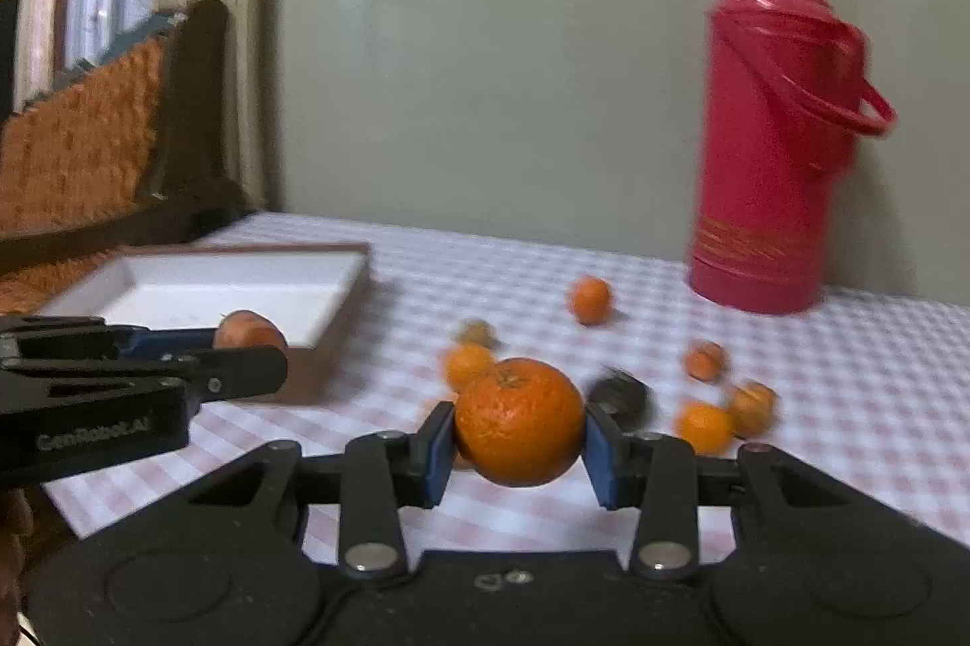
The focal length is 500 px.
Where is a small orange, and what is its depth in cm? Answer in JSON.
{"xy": [519, 417], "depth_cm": 12.2}
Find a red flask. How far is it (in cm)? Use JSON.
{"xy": [786, 85], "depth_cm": 32.1}
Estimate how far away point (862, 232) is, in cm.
50.3
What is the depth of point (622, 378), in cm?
28.7
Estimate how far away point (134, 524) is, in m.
0.050
